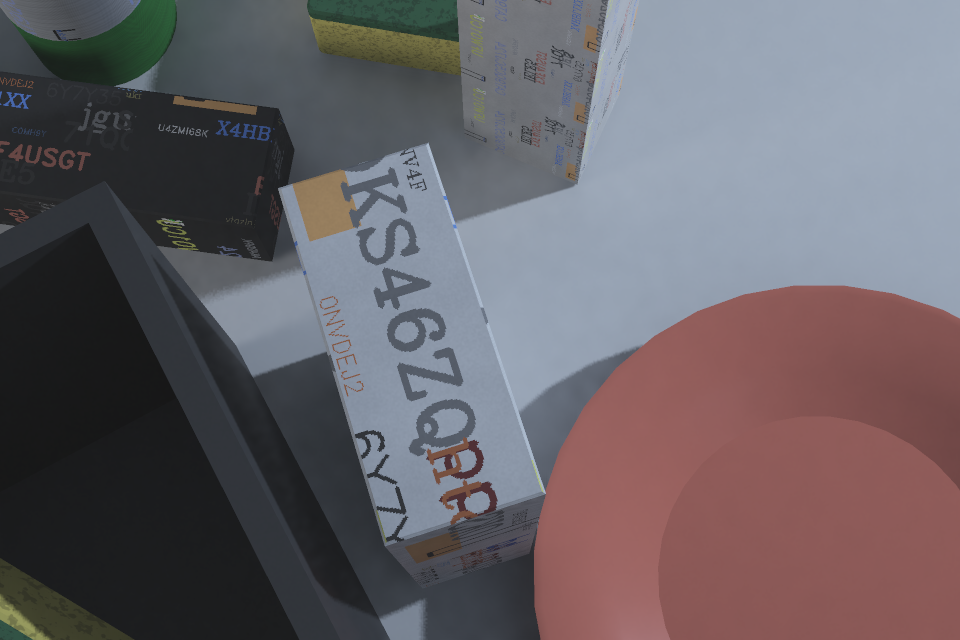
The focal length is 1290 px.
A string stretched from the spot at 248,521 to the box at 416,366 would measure 5 centimeters.
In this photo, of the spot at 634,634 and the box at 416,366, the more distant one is the spot at 634,634.
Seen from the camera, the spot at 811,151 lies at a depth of 51 centimeters.
